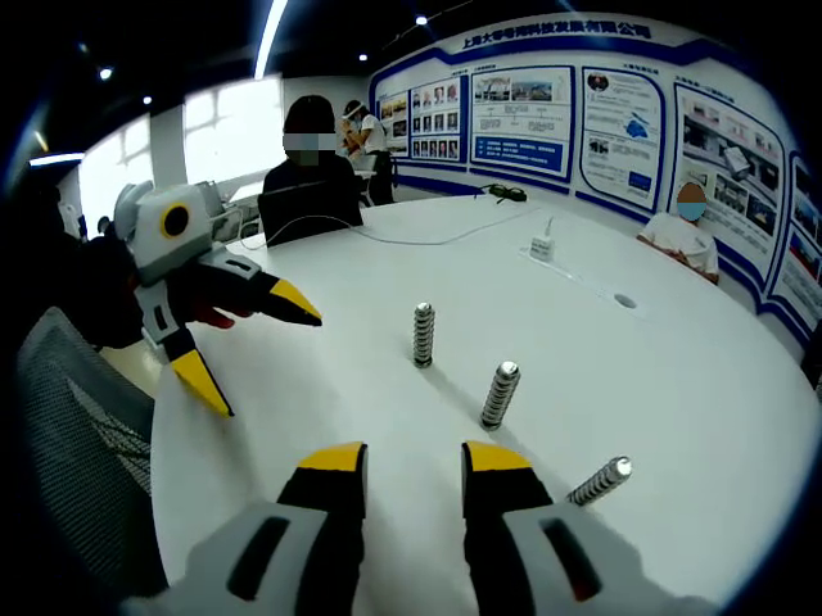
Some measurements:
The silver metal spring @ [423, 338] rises 2in from the table.
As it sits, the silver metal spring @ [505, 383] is 2in tall.
